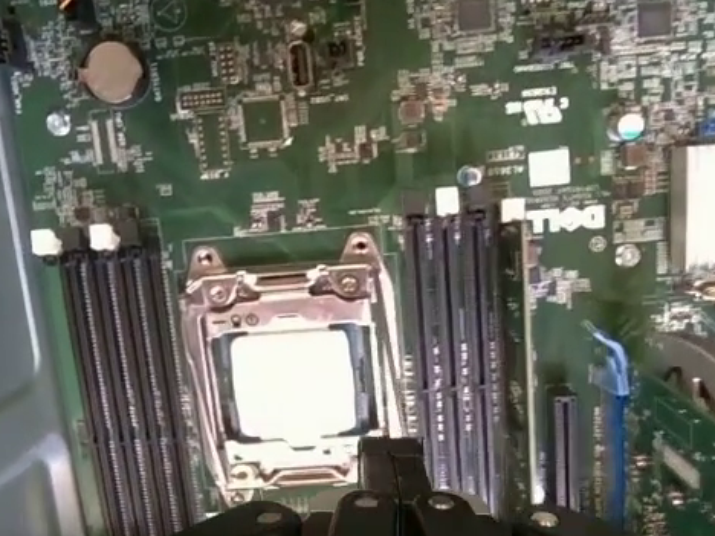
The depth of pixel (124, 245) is 199 millimeters.
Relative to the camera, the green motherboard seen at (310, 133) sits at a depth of 208 millimeters.
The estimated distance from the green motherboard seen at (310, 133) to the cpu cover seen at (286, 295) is 57 millimeters.
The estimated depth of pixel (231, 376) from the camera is 215 millimeters.
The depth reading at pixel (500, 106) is 205 millimeters.
